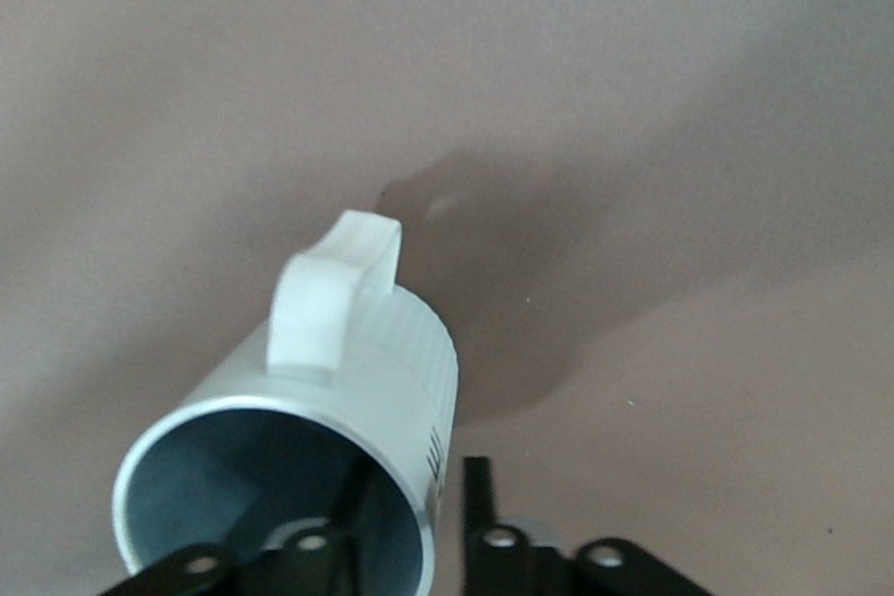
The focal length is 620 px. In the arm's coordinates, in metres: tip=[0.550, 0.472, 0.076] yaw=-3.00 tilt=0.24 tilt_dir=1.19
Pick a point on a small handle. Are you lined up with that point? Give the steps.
Small handle: pixel (330, 294)
Where the gripper would land: (421, 488)
Error right in the image ~ -0.018 m
Error up in the image ~ 0.058 m
Image right, in the arm's axes = (cos(yaw), sin(yaw)) = (cos(-3.00), sin(-3.00)) = (-0.990, -0.141)
Image up, in the arm's axes = (-sin(yaw), cos(yaw)) = (0.141, -0.990)
Move = error right * image right + error up * image up = -0.018 * (-0.990, -0.141) + 0.058 * (0.141, -0.990) = (0.026, -0.055) m
Target = tip + move = (0.550, 0.472) + (0.026, -0.055) = (0.576, 0.417) m
Distance to move = sqrt(0.026**2 + (-0.055)**2) = 0.061 m
Lined up (within 0.02 m)? 0.061 >= 0.02, so no
